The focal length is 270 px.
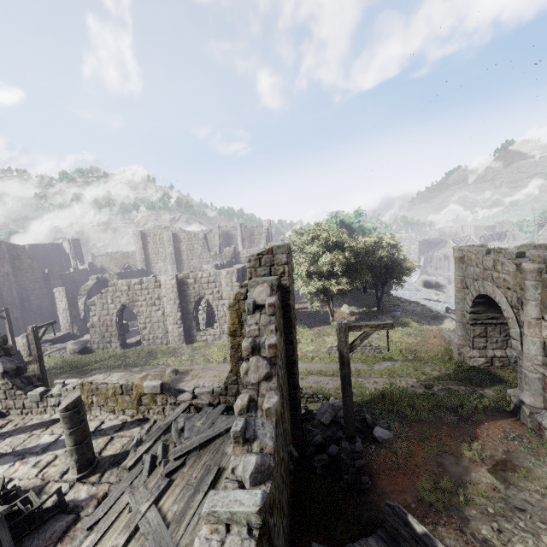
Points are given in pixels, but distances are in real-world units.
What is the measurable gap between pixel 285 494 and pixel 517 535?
17.3 feet

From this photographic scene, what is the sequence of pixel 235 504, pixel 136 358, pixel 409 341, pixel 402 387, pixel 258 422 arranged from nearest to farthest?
pixel 235 504 → pixel 258 422 → pixel 402 387 → pixel 409 341 → pixel 136 358

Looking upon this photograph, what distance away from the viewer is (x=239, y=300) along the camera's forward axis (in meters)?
8.97

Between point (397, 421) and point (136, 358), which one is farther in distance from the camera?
point (136, 358)

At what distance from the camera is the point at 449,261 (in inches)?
2808

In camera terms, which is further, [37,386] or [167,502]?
[37,386]

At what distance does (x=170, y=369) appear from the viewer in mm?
17062

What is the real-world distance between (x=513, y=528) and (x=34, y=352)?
1874 cm

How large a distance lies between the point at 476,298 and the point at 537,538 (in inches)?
376

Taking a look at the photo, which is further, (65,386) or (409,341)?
(409,341)

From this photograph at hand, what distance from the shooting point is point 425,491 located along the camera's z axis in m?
7.16

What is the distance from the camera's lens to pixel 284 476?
19.7 feet

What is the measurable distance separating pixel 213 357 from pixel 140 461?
11872mm

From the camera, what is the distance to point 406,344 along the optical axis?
18031 mm

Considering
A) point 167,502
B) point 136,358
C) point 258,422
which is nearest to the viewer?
point 258,422

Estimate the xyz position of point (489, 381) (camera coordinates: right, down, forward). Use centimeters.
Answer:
(944, 473, 1196)

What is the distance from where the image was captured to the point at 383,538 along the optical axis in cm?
577

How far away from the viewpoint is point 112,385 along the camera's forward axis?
1001 centimetres

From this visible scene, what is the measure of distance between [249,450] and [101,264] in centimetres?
4687

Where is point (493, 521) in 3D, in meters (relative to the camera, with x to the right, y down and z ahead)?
(5.16, 5.82, 6.41)

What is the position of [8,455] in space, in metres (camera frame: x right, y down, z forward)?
(-8.33, 5.72, 8.62)

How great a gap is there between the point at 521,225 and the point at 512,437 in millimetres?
90760

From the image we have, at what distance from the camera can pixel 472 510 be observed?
6719 mm
